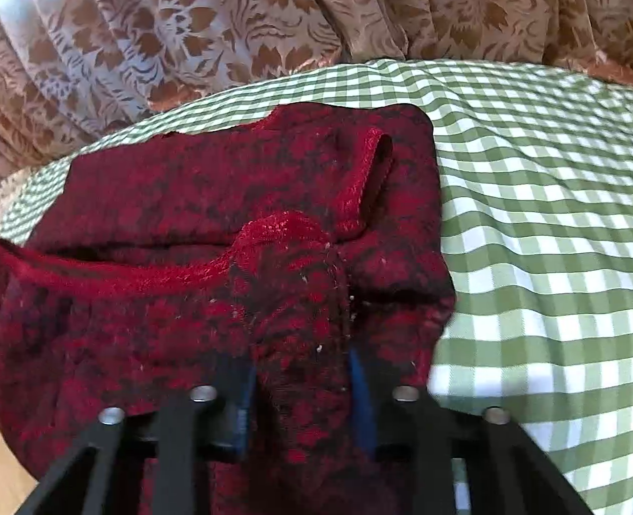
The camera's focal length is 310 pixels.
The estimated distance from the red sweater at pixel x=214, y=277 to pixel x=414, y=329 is 10.0cm.
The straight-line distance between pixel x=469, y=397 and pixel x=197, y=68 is 57.9cm.
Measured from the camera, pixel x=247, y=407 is 7.5cm away.
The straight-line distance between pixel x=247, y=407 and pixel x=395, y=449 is 4.1cm.
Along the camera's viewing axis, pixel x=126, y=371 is 13.3cm out.
